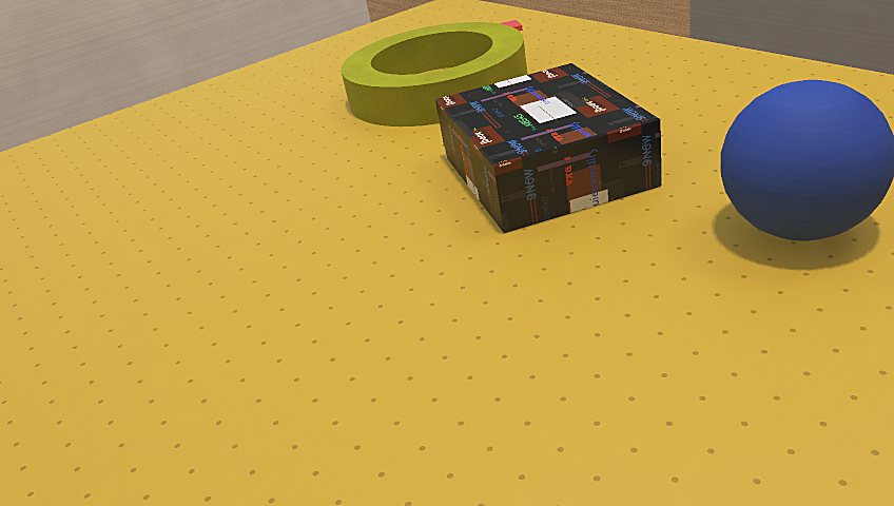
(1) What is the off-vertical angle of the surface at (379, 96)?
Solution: 0 degrees.
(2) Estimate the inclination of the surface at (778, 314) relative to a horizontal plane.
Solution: 0 degrees.
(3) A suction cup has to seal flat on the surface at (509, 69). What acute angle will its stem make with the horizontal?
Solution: 0 degrees.
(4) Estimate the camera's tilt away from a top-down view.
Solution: 58 degrees.
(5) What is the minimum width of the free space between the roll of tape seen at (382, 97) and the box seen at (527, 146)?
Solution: 1.8 inches.
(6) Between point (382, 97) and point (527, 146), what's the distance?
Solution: 5.8 inches.
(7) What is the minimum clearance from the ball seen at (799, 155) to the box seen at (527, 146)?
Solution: 1.3 inches.
